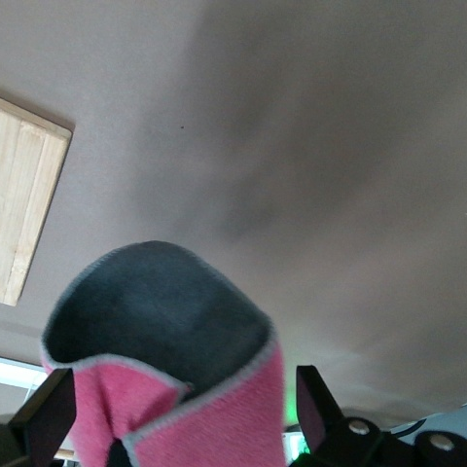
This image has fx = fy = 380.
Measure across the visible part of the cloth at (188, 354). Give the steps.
True size ≈ 11.9 cm
Endpoints: (43, 354), (281, 354)
Apparent size = 281 - 43 = 238 px
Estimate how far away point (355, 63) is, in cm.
29.4
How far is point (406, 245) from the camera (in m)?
0.44
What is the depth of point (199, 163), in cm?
37.1
